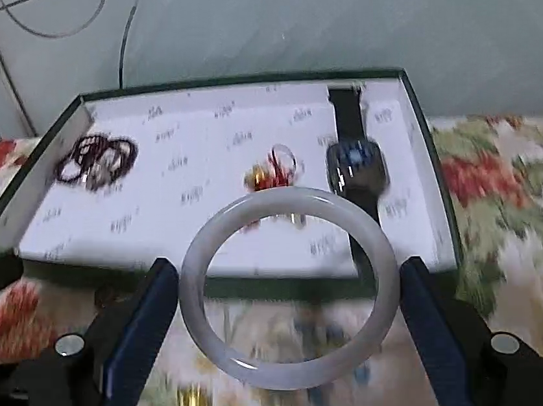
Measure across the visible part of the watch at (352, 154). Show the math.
True size ≈ 3.9 cm
Edge pixels: (326, 158), (381, 151)
Apparent size = √((381 − 326)² + (158 − 151)²) = 55 px
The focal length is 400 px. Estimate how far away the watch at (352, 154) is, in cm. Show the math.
Distance from the camera = focal length × true size / apparent size = 400 × 3.9 / 55 = 28.4 cm
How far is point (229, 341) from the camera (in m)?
0.202
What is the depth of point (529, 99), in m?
0.366
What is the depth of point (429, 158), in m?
0.259
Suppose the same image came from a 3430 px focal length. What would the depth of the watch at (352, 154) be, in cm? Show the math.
Distance from the camera = focal length × true size / apparent size = 3430 × 3.9 / 55 = 243.2 cm
